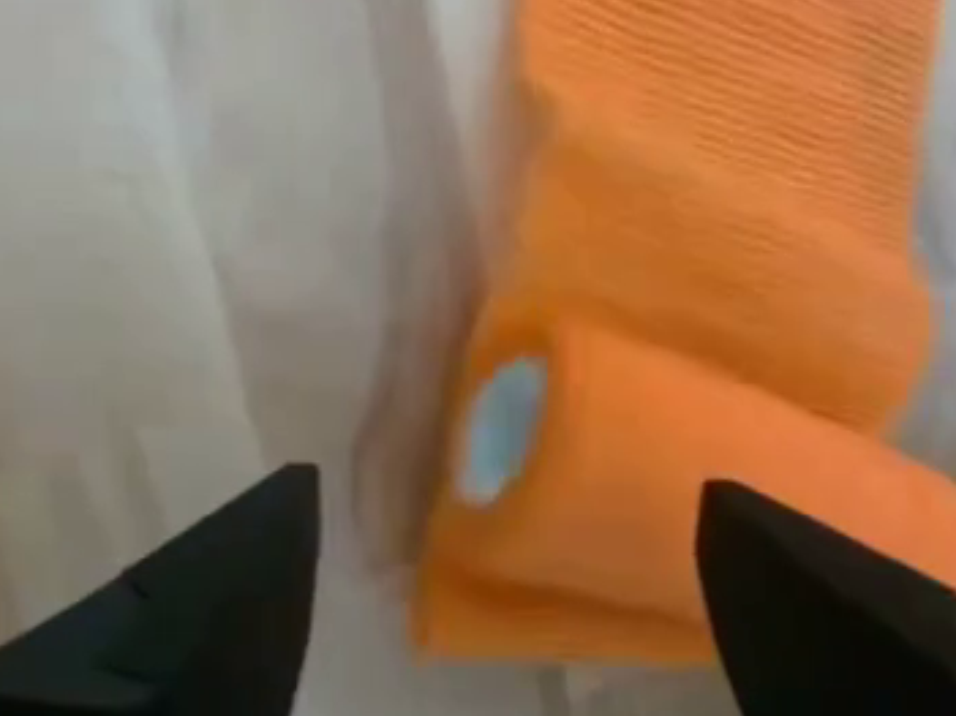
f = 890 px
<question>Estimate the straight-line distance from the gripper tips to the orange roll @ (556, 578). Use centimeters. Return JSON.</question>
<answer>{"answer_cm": 2.5}</answer>
